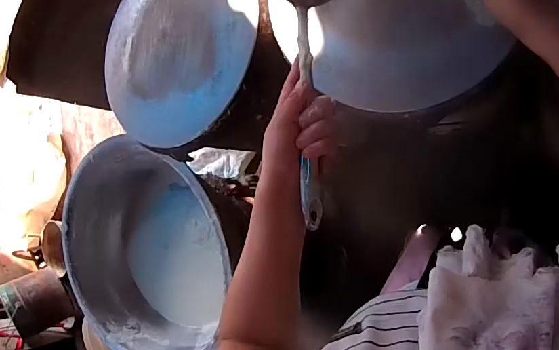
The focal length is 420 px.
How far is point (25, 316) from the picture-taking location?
59.93 inches

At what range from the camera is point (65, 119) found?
7.414 ft

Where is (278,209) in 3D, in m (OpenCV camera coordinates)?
(-0.001, 0.035, 0.430)

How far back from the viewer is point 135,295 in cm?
107.1

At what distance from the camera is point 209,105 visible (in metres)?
0.641

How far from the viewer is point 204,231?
995 mm

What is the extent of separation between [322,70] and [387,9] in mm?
118

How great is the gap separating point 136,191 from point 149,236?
4.93 inches

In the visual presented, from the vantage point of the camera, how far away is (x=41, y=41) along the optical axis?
0.876 m

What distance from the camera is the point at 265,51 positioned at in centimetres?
59.2

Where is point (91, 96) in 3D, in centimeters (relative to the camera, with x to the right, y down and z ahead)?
(-51.9, -19.4, 104.3)

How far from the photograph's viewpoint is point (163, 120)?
27.08 inches

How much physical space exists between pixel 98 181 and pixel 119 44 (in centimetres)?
39.8

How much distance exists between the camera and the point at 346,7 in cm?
51.3

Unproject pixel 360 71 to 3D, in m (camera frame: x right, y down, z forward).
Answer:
(0.102, -0.131, 0.511)
